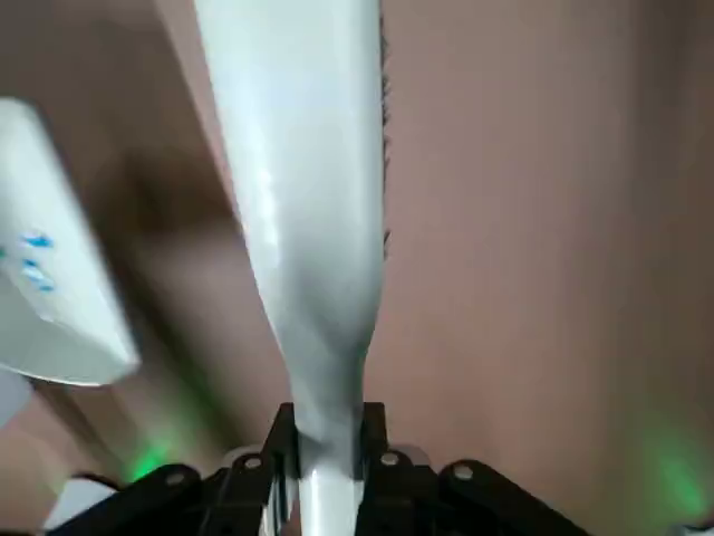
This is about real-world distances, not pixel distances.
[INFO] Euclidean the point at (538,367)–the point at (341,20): 45 cm
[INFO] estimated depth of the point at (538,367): 46 cm
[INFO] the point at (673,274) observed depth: 37 cm
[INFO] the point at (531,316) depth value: 42 cm
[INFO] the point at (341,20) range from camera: 8 cm
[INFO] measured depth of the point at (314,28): 8 cm
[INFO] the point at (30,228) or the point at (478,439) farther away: the point at (478,439)
